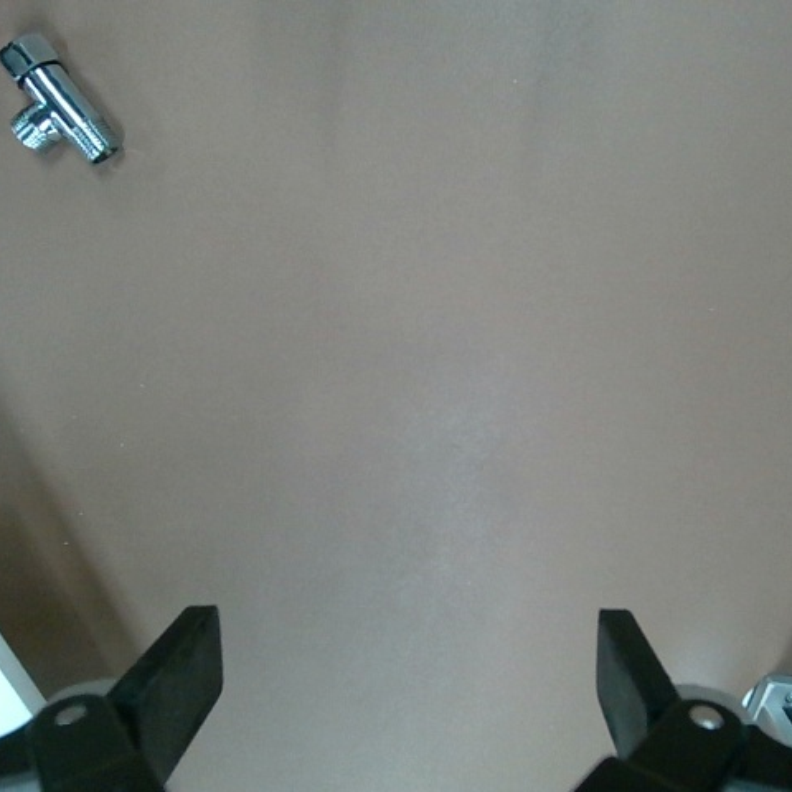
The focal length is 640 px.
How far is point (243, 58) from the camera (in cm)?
31.6
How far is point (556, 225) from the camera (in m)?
0.342
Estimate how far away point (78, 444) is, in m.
0.389
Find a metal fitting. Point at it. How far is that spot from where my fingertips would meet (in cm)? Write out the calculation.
Where the fingertips would meet: at (408, 644), depth ≈ 16.4 cm
Metal fitting: at (60, 114), depth ≈ 30.9 cm
Ahead = object depth − fingertip depth = 30.9 − 16.4 = 14.5 cm
Right of the fingertips ≈ -17.9 cm
Down from the fingertips ≈ -20.3 cm
Total distance = √(ahead² + right² + down²) = √(14.5² + (-17.9)² + (-20.3)²) = 30.7 cm
